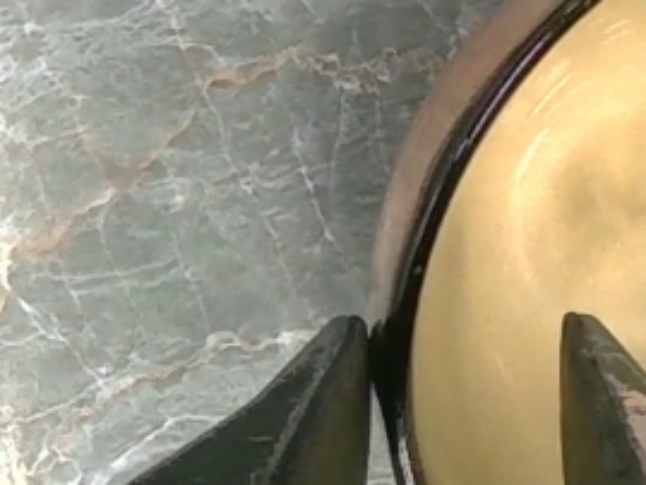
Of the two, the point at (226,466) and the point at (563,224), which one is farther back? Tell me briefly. The point at (563,224), I'd say.
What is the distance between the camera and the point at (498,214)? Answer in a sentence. I'd estimate 189 mm.
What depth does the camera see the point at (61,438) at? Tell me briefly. Somewhere near 217 mm.
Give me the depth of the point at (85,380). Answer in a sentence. Its depth is about 215 mm.
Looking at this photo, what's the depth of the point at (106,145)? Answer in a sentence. It's roughly 207 mm from the lens.
